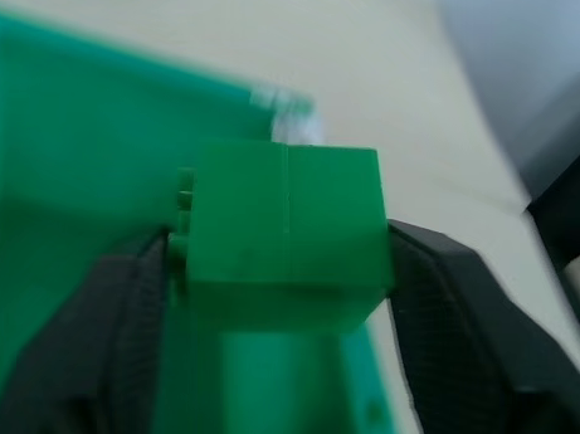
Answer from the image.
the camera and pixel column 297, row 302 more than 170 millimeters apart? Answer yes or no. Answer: no
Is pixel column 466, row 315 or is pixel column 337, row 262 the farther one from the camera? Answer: Pixel column 337, row 262 lies farther out.
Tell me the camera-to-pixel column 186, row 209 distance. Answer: The depth is 104 millimeters.
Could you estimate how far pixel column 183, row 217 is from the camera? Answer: The camera is 102 millimeters from pixel column 183, row 217.
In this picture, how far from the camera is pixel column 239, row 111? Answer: 186 millimeters.
